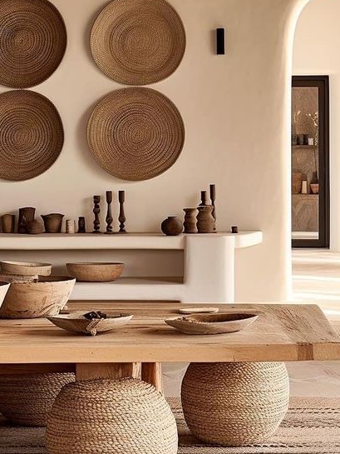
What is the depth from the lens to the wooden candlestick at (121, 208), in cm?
621.5
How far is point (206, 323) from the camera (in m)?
2.812
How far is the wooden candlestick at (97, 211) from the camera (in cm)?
617.2
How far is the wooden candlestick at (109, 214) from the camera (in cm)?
618.4
